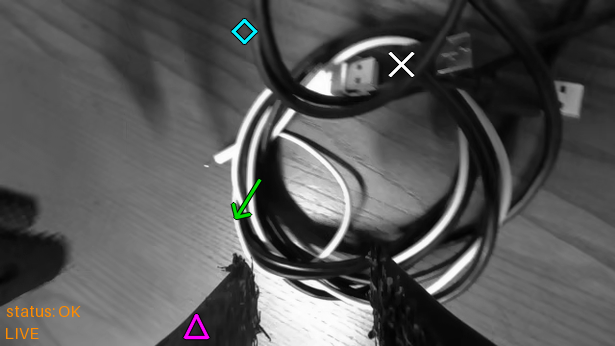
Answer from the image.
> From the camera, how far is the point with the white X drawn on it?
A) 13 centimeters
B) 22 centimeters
A
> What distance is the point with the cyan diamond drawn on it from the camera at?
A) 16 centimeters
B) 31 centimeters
A
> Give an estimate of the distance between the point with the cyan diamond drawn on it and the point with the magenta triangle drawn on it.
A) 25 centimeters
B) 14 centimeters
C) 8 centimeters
B
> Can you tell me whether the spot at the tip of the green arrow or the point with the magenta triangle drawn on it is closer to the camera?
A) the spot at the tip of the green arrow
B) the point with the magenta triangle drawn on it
B
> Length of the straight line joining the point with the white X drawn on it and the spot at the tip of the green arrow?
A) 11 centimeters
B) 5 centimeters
A
